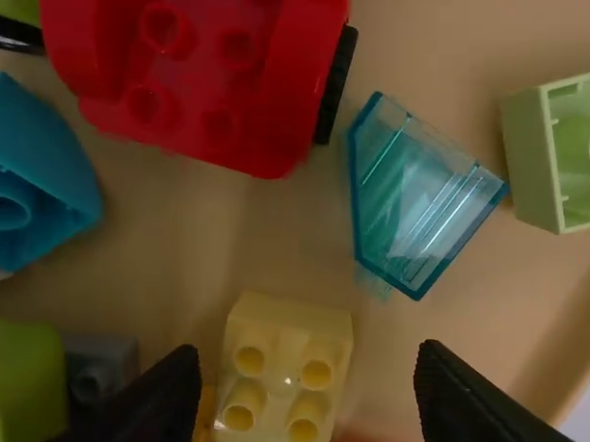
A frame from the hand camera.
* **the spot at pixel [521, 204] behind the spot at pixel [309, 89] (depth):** 2cm
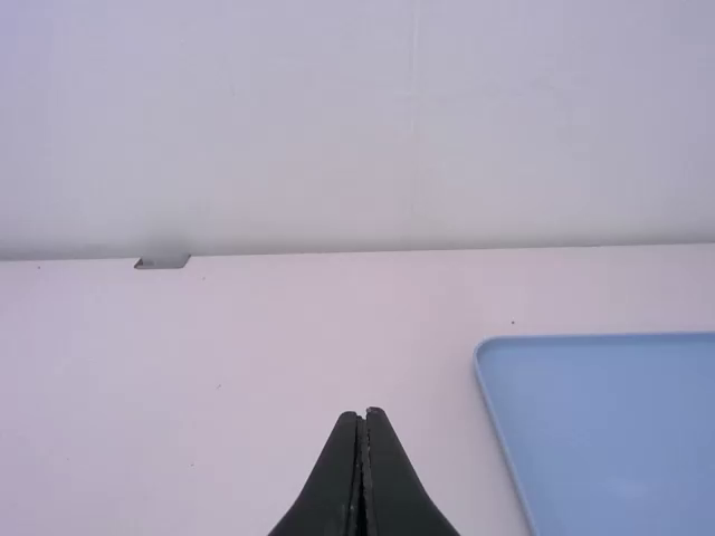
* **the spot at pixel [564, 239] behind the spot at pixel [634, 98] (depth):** 9cm
